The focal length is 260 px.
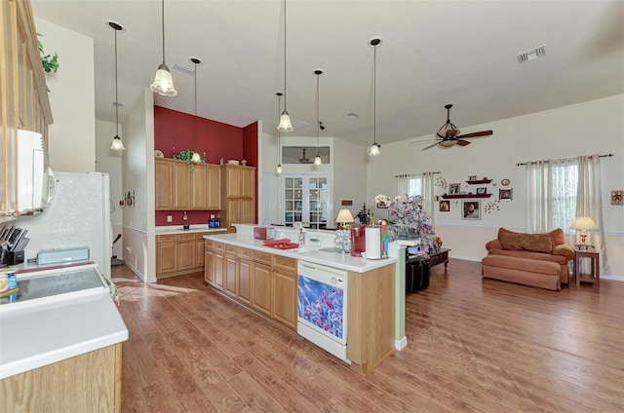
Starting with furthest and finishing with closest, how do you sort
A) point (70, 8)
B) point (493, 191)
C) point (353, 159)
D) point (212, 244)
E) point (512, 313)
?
point (353, 159) → point (493, 191) → point (212, 244) → point (512, 313) → point (70, 8)

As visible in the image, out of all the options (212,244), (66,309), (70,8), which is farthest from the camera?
(212,244)

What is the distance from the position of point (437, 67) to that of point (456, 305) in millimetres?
3433

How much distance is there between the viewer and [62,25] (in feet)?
9.80

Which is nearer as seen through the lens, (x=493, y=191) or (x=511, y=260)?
(x=511, y=260)

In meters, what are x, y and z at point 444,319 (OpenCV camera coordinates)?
(1.67, 1.42, 3.23)

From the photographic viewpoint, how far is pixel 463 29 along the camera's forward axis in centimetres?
290

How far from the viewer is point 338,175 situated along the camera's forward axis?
768 cm

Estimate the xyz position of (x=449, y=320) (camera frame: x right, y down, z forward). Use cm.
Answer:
(171, 142, 318)

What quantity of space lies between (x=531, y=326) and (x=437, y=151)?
5.14 meters

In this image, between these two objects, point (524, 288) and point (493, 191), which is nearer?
point (524, 288)

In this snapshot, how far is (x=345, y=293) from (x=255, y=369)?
40.2 inches

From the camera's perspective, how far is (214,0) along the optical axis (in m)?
2.54

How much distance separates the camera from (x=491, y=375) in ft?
7.07

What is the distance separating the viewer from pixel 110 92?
15.1 feet

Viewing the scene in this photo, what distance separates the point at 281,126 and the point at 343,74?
1744 mm

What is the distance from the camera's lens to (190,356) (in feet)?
7.89

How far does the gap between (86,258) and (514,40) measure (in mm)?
5137

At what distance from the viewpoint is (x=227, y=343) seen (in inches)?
104

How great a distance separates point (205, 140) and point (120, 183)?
2.37 metres

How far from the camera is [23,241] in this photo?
2.13 meters

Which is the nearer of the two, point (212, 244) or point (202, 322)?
point (202, 322)

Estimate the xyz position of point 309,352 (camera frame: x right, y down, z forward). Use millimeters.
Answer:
(-24, 1417, 2494)
